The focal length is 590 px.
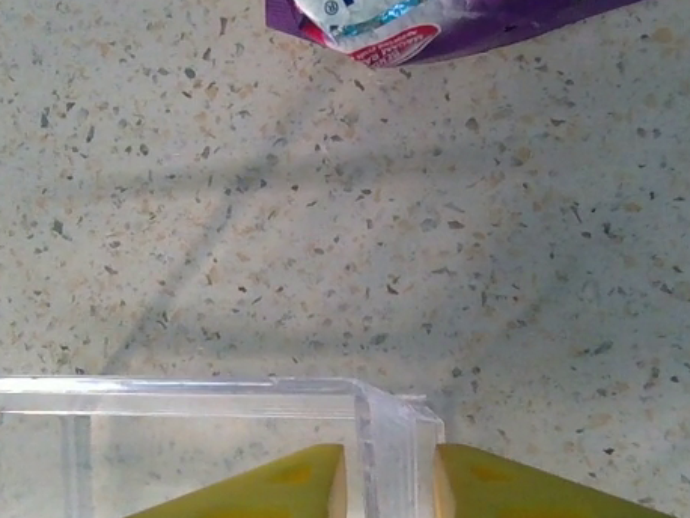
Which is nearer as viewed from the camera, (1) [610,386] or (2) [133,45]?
(1) [610,386]

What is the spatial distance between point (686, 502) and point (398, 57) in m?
0.118

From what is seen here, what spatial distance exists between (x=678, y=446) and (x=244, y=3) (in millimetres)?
153

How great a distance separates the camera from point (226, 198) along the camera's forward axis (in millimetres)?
159

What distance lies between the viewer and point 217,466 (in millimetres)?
161

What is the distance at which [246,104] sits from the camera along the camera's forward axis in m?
0.157

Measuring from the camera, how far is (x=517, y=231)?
0.454 feet

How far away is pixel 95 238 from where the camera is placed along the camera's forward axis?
170mm

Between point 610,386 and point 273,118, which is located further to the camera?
point 273,118

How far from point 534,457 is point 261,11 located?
0.132 metres

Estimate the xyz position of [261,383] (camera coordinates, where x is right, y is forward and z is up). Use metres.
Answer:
(-0.022, 0.157, -0.033)

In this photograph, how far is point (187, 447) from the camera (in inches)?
6.43

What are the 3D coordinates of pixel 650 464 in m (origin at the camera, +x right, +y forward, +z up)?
(0.070, 0.131, -0.047)

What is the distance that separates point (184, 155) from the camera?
162mm

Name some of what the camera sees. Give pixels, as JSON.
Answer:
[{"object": "clear tray", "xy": [124, 381]}]

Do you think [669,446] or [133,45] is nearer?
[669,446]

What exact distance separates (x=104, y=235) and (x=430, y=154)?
94 millimetres

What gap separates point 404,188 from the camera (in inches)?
5.73
